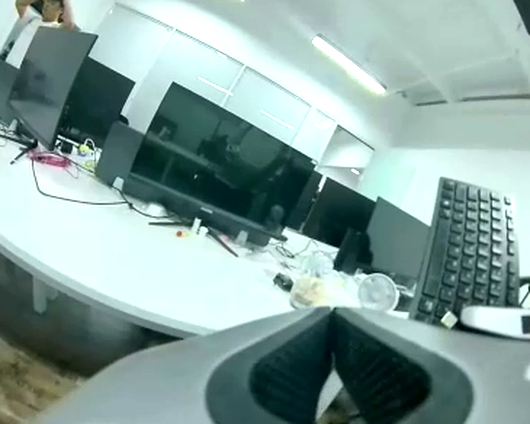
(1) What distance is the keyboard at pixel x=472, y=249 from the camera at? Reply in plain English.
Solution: From the lens, the keyboard at pixel x=472, y=249 is about 0.2 m away.
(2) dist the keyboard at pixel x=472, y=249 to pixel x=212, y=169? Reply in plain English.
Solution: Measured in 3D, the distance from the keyboard at pixel x=472, y=249 to pixel x=212, y=169 is 0.8 m.
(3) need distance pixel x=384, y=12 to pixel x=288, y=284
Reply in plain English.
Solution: The distance from pixel x=384, y=12 to pixel x=288, y=284 is 3.4 m.
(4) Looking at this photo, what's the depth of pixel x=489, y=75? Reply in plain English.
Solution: The depth of pixel x=489, y=75 is 1.7 m.
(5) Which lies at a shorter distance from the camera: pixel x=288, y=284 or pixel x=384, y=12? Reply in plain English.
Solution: Of pixel x=288, y=284 and pixel x=384, y=12, the camera is closer to pixel x=288, y=284.
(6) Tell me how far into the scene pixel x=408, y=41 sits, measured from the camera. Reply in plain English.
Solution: From where the picture was taken, pixel x=408, y=41 is about 2.1 m away.
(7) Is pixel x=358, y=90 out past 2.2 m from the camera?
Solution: yes
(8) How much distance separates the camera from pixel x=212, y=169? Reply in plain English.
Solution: In camera coordinates, pixel x=212, y=169 has a depth of 0.8 m.
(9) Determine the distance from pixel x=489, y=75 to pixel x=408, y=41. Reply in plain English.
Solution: The distance from pixel x=489, y=75 to pixel x=408, y=41 is 1.4 m.
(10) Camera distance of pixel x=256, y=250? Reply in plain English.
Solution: In this image, the depth of pixel x=256, y=250 is roughly 1.0 m.
